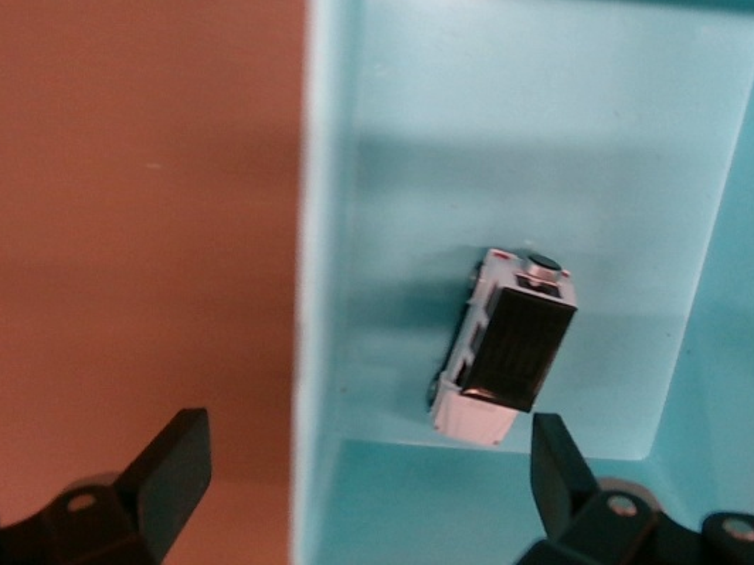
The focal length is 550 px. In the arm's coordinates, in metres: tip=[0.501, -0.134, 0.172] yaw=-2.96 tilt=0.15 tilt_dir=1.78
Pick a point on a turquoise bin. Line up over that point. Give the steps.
Turquoise bin: pixel (614, 91)
Spot straight below the gripper: (389, 248)
Offset right in the image ≈ 0.128 m
Offset up in the image ≈ 0.091 m
Image right, in the arm's axes = (cos(yaw), sin(yaw)) = (cos(-2.96), sin(-2.96)) = (-0.984, -0.181)
Image up, in the arm's axes = (-sin(yaw), cos(yaw)) = (0.181, -0.984)
Move = offset right × image right + offset up × image up = 0.128 × (-0.984, -0.181) + 0.091 × (0.181, -0.984) = (-0.109, -0.113) m
New position = tip + move = (0.501, -0.134) + (-0.109, -0.113) = (0.392, -0.247) m
Distance to move = √((-0.109)² + (-0.113)²) = 0.157 m
Lined up before the move (within 0.02 m)? 0.157 ≥ 0.02, so no
